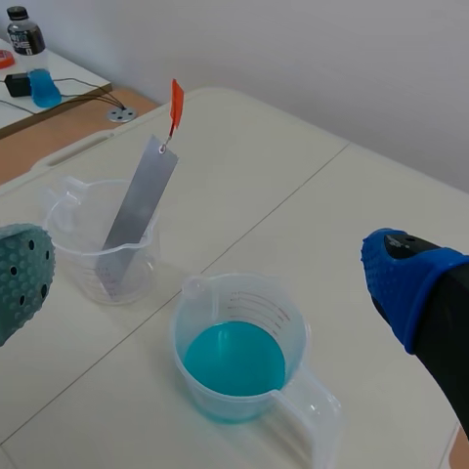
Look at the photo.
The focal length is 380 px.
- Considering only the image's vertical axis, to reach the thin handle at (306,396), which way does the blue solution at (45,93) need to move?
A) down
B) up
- A) down
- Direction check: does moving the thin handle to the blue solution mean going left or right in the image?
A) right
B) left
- B) left
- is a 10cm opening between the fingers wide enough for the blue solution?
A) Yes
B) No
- A) Yes
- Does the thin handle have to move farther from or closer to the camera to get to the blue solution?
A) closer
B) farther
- B) farther
